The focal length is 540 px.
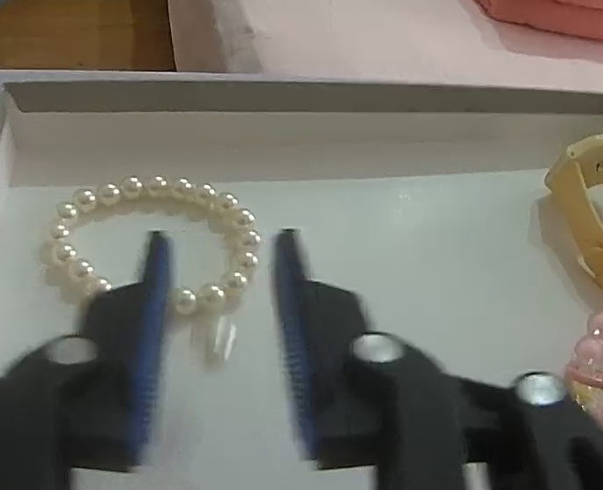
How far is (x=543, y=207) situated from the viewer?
9.85 inches

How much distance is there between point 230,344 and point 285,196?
2.80 inches

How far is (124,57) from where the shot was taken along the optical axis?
1397mm

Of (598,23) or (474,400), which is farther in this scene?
(598,23)

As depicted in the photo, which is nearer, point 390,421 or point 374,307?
point 390,421

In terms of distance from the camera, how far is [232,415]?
0.16 m

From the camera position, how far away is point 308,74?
31.53 inches

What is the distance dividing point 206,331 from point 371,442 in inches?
4.28

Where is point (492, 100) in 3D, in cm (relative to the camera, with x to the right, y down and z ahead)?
(9.8, -6.8, 25.5)

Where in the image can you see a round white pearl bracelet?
(85, 211)

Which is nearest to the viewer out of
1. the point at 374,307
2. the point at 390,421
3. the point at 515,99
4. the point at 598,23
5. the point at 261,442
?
the point at 390,421

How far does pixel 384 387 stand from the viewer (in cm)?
8.1

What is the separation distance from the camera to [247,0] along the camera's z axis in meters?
0.91

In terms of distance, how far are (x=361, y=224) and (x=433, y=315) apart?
0.157 feet

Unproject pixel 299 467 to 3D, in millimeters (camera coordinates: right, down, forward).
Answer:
(1, 69, 157)

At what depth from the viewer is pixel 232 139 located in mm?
221

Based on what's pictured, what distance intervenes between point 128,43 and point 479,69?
102.5 cm

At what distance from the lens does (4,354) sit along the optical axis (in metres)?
0.15
